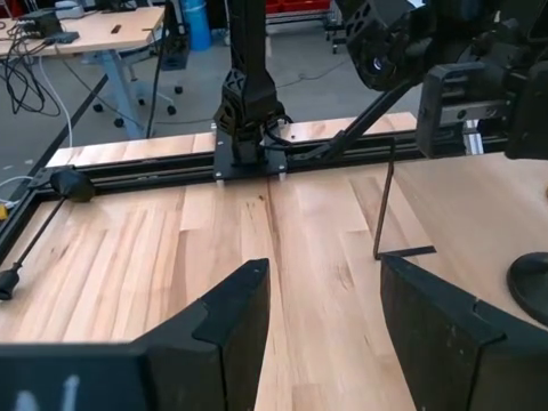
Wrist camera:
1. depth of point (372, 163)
About 66.2 cm
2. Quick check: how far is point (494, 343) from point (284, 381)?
About 35.4 cm
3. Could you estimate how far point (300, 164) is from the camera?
About 65.7 cm
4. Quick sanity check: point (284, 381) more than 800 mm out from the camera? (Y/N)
N
